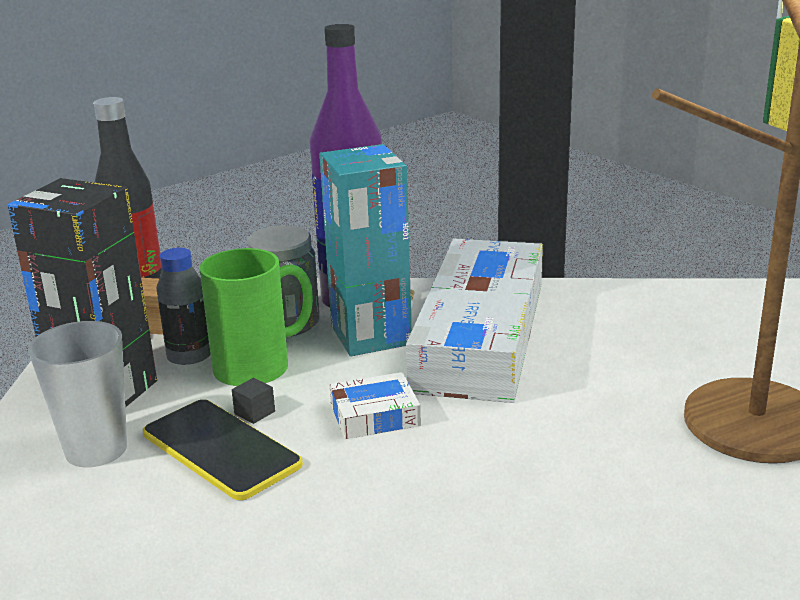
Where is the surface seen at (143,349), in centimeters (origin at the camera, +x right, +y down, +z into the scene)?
(-24.4, 4.7, 99.6)

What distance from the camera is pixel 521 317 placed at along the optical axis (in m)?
1.005

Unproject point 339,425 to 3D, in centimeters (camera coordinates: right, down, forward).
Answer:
(-5.4, 11.3, 94.1)

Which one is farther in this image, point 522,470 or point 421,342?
point 421,342

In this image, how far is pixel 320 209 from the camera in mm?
1109

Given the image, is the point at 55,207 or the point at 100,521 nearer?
the point at 100,521

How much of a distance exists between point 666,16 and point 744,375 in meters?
3.060

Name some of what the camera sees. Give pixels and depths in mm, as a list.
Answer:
- phone (223,449): 903 mm

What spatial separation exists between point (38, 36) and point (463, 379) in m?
3.086

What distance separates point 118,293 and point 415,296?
1.169 feet

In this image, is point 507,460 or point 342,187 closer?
point 507,460

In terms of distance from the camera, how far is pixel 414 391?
0.987 meters

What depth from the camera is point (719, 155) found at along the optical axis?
378.5 centimetres

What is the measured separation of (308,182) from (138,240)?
297.8 cm

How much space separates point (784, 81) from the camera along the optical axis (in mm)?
859

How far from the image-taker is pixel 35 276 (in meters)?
0.929

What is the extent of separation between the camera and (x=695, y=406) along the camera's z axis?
929 millimetres

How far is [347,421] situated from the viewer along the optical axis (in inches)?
36.09
